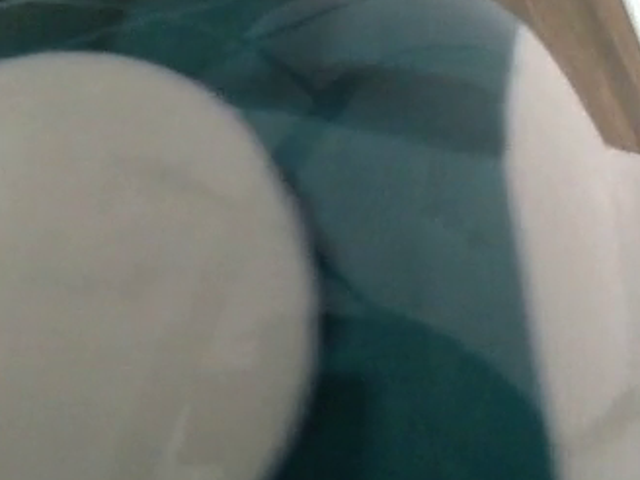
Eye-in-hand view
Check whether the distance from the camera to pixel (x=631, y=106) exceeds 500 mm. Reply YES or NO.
NO
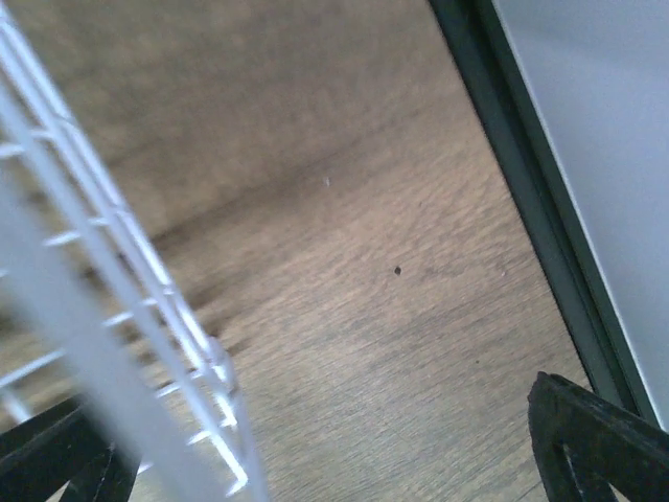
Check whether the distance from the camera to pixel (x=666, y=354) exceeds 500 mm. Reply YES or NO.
NO
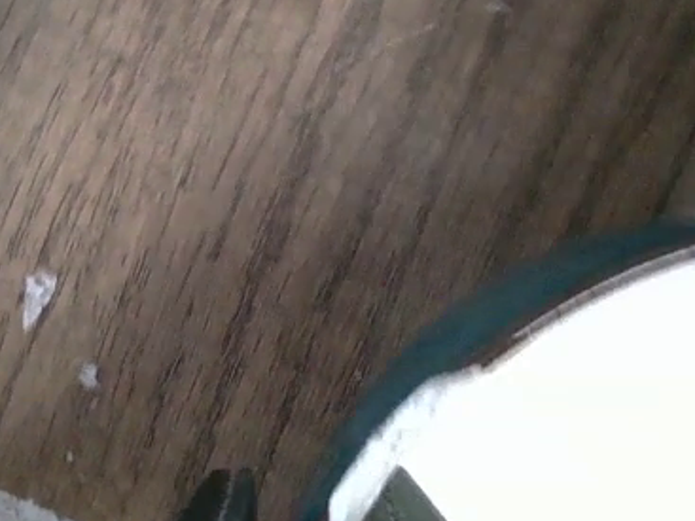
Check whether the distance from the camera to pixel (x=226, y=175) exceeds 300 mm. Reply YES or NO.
NO
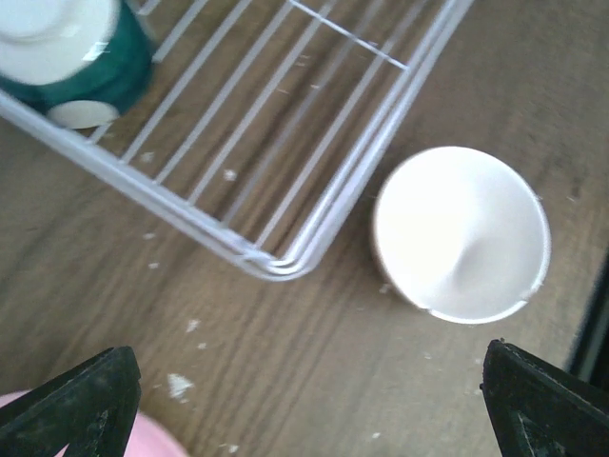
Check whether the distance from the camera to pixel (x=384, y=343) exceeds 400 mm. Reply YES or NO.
NO
